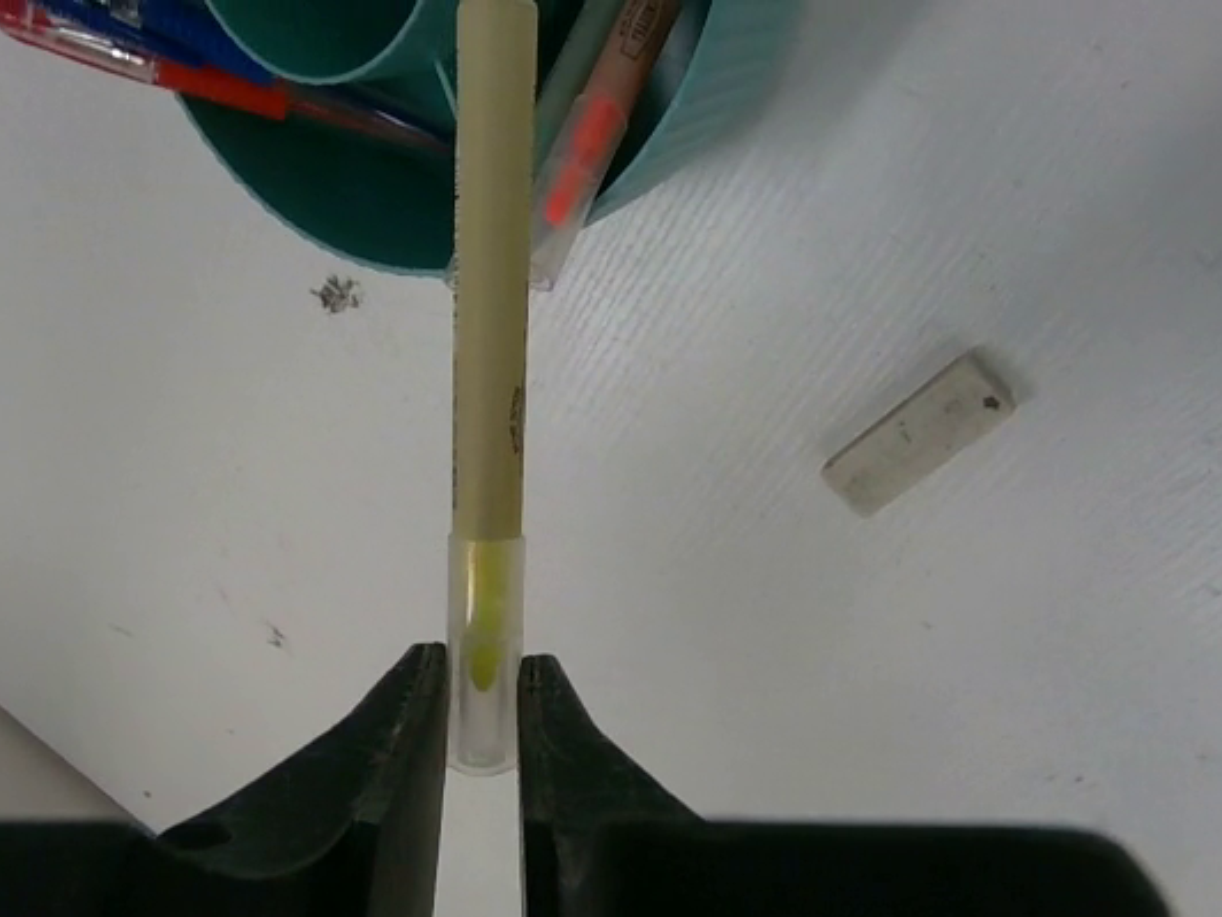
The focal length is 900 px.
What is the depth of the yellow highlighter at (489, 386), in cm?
13.4
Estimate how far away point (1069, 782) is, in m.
0.301
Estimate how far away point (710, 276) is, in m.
0.275
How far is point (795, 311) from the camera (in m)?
0.268
